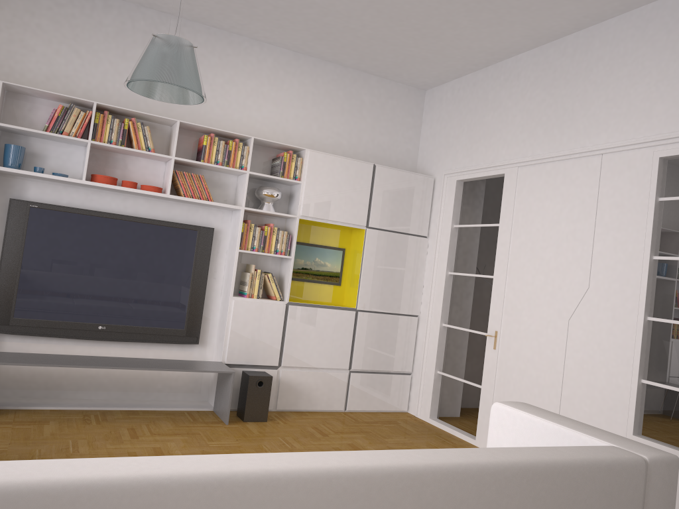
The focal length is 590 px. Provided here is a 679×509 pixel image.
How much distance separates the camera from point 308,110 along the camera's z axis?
19.7 feet

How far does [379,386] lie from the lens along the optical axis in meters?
5.93

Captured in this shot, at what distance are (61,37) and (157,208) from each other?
1632mm

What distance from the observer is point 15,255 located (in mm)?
4693

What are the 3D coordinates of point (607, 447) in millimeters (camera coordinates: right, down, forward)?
(939, 719, 2057)

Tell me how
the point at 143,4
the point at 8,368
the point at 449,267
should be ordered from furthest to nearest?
the point at 449,267 → the point at 143,4 → the point at 8,368

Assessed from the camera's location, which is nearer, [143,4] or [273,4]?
[273,4]

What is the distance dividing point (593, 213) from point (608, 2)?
1.51m

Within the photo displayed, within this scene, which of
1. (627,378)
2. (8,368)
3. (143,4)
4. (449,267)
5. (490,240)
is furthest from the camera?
(490,240)

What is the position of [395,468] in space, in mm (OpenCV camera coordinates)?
(149, 602, 1559)

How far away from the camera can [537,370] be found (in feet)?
15.2

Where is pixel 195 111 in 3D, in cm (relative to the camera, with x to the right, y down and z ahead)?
(-135, -122, 548)

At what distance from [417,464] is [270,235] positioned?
13.3ft

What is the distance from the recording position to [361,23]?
5.06 metres

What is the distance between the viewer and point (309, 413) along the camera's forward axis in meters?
5.52

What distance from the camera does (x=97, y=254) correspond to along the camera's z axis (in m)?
4.96

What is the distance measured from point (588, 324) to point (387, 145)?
3.00m

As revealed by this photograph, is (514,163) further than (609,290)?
Yes

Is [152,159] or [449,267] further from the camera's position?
[449,267]

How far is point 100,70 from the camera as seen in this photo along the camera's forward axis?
16.8ft

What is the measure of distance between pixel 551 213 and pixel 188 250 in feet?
10.3

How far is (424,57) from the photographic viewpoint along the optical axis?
5.66m

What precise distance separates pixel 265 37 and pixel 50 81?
6.43 ft
